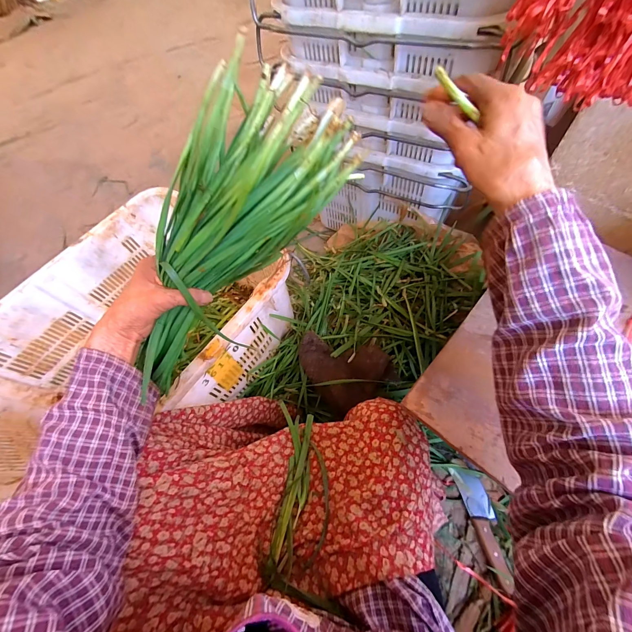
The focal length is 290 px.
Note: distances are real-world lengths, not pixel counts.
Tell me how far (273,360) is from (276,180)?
0.504 m

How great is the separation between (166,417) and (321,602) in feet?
1.059

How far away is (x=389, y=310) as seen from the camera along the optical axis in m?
0.707

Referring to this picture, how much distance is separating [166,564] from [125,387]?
0.660 ft

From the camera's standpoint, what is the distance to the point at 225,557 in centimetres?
36.1

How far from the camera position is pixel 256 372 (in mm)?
683

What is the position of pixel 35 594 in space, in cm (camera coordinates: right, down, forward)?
(-20.5, 20.3, 21.1)

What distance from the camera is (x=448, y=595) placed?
0.581 metres

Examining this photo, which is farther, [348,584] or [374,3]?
[374,3]

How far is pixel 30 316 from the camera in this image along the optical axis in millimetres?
638

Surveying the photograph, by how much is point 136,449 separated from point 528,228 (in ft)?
1.385

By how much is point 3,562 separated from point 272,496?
0.286 m

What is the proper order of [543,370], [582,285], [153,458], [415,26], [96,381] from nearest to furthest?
1. [582,285]
2. [543,370]
3. [96,381]
4. [153,458]
5. [415,26]

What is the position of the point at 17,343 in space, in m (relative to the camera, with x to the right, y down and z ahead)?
(-0.664, 0.060, 0.644)

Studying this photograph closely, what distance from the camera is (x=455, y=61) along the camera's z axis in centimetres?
50.3

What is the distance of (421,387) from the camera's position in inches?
15.51

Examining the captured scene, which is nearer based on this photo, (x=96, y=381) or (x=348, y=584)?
(x=96, y=381)

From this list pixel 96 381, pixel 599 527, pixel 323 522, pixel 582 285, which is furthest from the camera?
pixel 323 522

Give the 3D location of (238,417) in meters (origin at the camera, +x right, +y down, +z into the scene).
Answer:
(-0.148, 0.194, 0.554)

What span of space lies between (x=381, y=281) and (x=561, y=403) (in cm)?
57.4

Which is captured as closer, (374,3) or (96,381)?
(96,381)

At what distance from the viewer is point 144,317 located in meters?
0.319

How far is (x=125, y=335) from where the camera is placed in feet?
1.037
